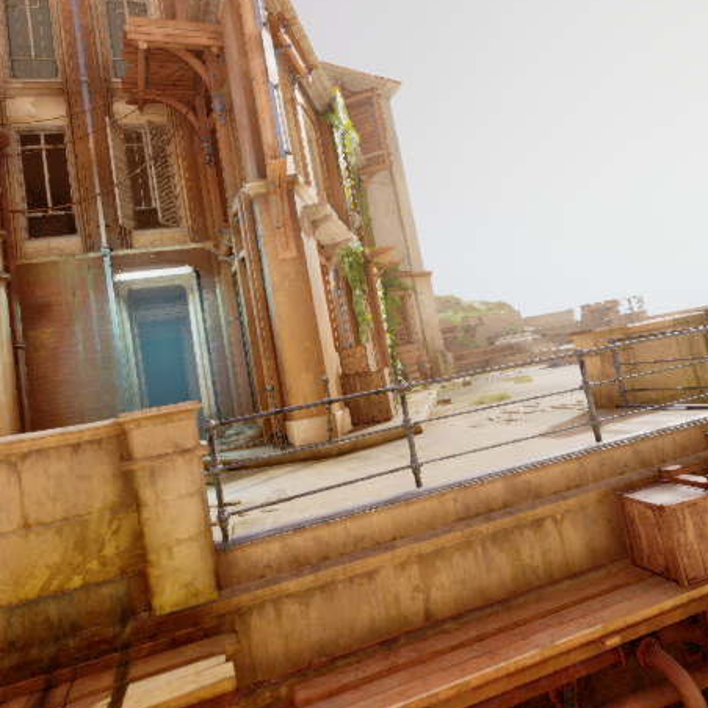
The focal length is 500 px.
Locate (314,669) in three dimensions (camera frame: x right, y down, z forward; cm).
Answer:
(-32, 238, 402)

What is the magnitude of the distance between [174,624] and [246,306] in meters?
6.06

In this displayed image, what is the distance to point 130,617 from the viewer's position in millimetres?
3769

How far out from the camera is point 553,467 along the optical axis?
16.6ft

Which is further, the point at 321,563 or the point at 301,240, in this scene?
the point at 301,240

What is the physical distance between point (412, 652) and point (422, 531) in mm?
894

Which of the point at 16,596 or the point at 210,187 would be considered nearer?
the point at 16,596

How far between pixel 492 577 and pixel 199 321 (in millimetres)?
8667

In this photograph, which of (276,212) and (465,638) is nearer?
(465,638)

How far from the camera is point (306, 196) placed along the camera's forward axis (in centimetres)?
919

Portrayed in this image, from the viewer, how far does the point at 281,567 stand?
4172mm

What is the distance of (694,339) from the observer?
27.5 ft

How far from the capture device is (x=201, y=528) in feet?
12.8

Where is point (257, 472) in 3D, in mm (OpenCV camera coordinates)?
(-1426, 1691, 7397)

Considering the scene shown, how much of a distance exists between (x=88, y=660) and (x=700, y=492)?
16.8 feet

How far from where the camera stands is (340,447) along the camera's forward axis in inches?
298

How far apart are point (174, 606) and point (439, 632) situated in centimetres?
212

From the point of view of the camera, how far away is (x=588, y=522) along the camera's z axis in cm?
502

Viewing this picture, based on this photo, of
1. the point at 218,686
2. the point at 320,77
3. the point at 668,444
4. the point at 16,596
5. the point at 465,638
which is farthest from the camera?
the point at 320,77

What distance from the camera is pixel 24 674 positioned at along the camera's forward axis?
11.4ft

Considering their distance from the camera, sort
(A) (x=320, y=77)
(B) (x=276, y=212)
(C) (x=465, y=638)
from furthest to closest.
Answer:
(A) (x=320, y=77) → (B) (x=276, y=212) → (C) (x=465, y=638)

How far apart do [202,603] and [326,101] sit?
13754mm

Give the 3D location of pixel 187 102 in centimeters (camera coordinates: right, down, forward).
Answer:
(-408, -615, 1154)
